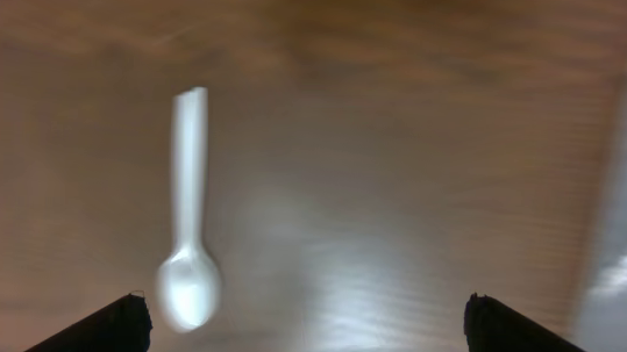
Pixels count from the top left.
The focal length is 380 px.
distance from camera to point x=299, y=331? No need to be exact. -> 10 in
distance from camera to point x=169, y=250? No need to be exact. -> 10 in
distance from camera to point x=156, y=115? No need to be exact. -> 9 in
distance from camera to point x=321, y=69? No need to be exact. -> 9 in
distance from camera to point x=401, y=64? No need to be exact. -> 9 in
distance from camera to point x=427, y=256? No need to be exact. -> 10 in
